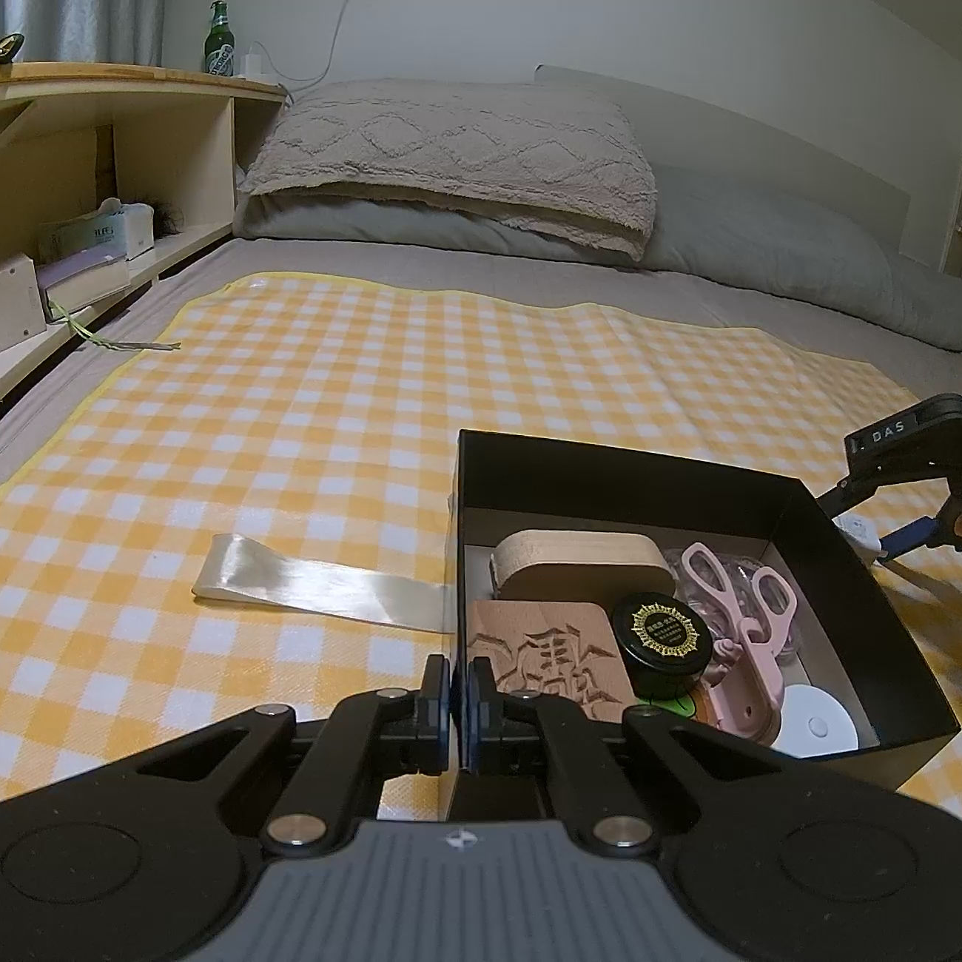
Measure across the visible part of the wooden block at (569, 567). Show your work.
Real size ≈ 8.1 cm
Edges: (490, 564), (671, 572)
Apparent size = √((671 - 490)² + (572 - 564)²) = 181 px
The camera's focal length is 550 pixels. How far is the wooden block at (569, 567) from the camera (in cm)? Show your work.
Distance = focal length × real size / apparent size = 550 × 8.1 / 181 = 24.6 cm
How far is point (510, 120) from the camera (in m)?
0.72
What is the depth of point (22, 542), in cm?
22.6
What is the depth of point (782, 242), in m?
0.86
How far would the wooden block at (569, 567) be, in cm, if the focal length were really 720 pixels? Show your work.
Distance = focal length × real size / apparent size = 720 × 8.1 / 181 = 32.2 cm
